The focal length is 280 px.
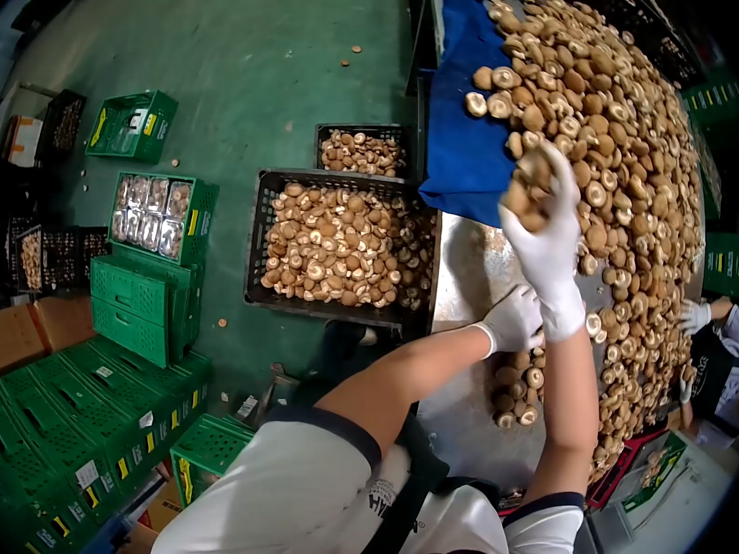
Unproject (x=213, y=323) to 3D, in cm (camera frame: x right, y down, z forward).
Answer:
(-78.9, 23.7, 127.2)

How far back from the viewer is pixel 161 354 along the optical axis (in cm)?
94.9

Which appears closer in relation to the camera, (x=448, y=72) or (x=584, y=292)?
(x=448, y=72)

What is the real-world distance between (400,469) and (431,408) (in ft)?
0.898

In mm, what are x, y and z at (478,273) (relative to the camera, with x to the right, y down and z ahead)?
(180, -6, 444)

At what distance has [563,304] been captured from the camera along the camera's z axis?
0.792ft

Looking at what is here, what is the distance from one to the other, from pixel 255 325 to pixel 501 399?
1.184 meters

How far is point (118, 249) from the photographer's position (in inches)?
43.83

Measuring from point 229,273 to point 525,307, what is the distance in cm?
129.2

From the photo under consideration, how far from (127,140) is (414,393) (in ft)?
6.256

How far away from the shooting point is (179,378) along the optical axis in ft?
3.312

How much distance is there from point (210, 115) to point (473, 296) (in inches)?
58.21

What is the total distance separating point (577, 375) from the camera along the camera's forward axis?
237 mm

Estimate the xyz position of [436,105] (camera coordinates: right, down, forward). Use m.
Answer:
(0.119, -0.287, 0.407)

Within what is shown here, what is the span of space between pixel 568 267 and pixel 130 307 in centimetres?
144.5

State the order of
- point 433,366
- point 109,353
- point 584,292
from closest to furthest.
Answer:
1. point 433,366
2. point 584,292
3. point 109,353

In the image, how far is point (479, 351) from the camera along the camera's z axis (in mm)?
374

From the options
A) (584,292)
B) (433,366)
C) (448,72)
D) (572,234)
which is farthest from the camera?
(584,292)

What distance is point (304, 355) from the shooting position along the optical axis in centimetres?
126.7

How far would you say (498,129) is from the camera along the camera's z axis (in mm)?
410

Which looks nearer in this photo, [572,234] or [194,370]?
[572,234]

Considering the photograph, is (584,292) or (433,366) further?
(584,292)

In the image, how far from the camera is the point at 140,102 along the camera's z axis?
3.264 feet
